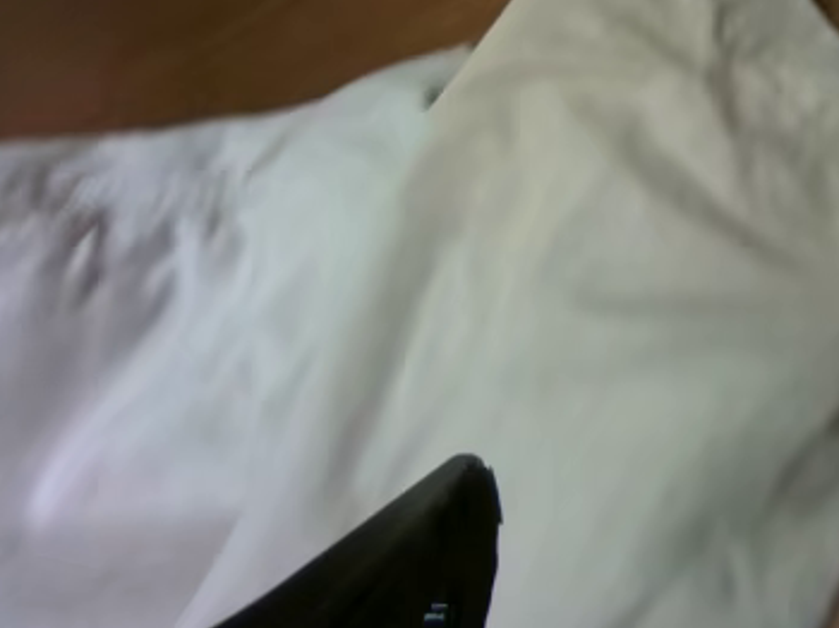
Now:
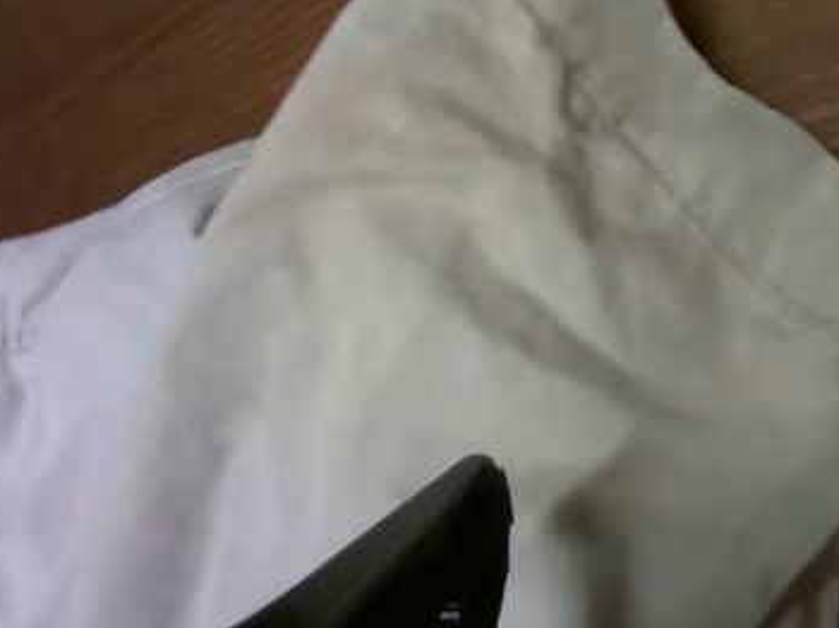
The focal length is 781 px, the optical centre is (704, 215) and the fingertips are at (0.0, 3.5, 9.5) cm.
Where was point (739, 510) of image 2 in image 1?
[831, 329]
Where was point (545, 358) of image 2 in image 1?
[692, 213]
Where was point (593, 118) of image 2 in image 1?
[738, 46]
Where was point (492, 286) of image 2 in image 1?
[655, 157]
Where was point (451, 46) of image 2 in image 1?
out of view
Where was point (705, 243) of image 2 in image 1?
[819, 149]
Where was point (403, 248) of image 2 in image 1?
[589, 123]
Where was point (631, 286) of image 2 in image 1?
[760, 169]
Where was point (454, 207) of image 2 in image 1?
[630, 98]
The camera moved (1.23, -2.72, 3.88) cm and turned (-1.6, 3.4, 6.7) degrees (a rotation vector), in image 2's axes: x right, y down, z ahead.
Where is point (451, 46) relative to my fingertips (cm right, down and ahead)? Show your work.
Match in image 1: out of view, so can't triangulate
Depth by eye ≈ 16.8 cm
Right of the camera = (x − centre x) × depth ÷ focal length = (451 − 704) × 16.8 ÷ 781 = -5.4 cm
Down from the camera = (y − centre y) × depth ÷ focal length = (46 − 215) × 16.8 ÷ 781 = -3.6 cm
From the fingertips = (right, down, depth) − fingertips = (-5.4, -3.6, 16.8) − (0.0, 3.5, 9.5) = (-5.4, -7.1, 7.3) cm
If I closed now, would that point be between the fingertips? no
